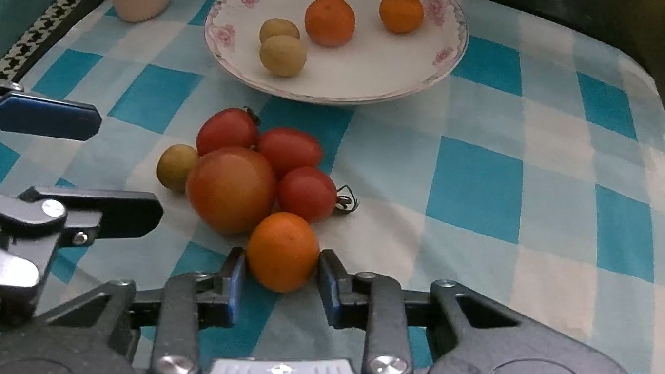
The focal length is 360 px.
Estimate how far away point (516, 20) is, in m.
0.243
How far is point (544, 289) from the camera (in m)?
0.142
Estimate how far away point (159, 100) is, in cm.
24.3
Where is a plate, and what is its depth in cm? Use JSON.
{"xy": [449, 64], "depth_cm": 18.8}
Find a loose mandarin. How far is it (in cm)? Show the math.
Position in the image: (283, 252)
Opposite edges: (261, 284), (304, 220)
Size in pixels = √((304 − 261)² + (284 − 220)²) = 77 px
Actual size ≈ 3.0 cm
Depth = focal length × actual size ÷ size in pixels = 360 × 3.0 ÷ 77 = 14.0 cm
